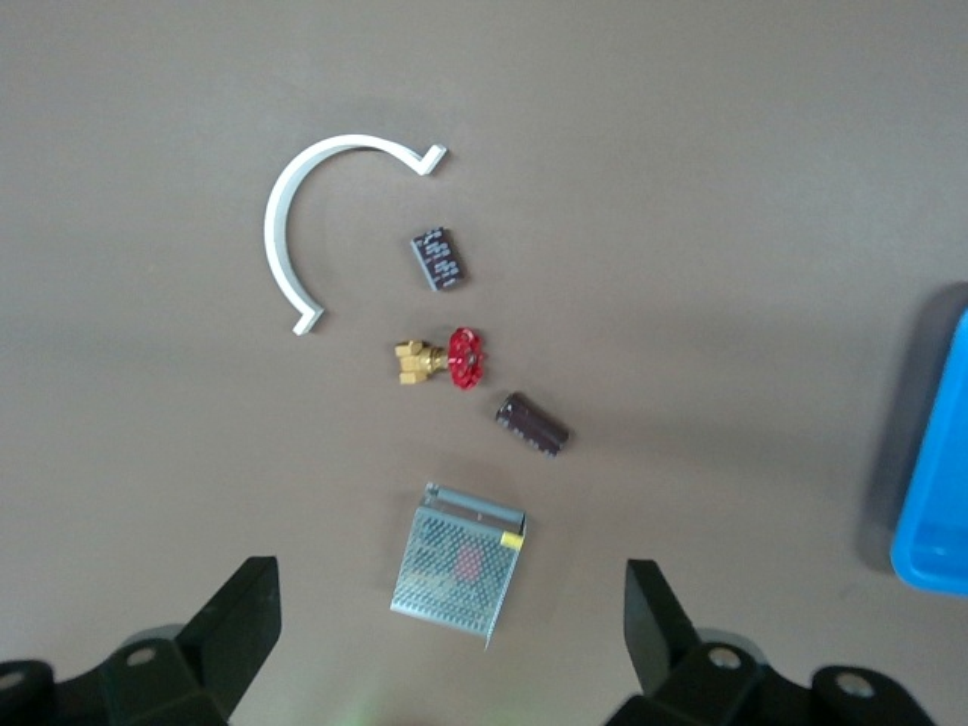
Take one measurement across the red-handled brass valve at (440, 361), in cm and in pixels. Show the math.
True size ≈ 7.3 cm
Edges: (401, 368), (484, 355)
Size in the image = √((484 − 401)² + (368 − 355)²) = 84 px
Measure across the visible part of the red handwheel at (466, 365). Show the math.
True size ≈ 5.1 cm
Edges: (466, 328), (466, 389)
Size in the image = 389 − 328 = 61 px
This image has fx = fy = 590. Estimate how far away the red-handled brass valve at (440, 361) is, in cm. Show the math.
Depth = focal length × true size / size in the image = 590 × 7.3 / 84 = 51.3 cm
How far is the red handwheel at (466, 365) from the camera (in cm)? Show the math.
Depth = focal length × true size / size in the image = 590 × 5.1 / 61 = 49.3 cm
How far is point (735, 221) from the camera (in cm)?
47.5
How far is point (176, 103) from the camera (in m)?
0.494
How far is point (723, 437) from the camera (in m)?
0.519
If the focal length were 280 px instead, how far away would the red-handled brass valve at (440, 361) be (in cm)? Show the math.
Depth = focal length × true size / size in the image = 280 × 7.3 / 84 = 24.3 cm
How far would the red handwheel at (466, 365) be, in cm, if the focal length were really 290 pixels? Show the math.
Depth = focal length × true size / size in the image = 290 × 5.1 / 61 = 24.2 cm
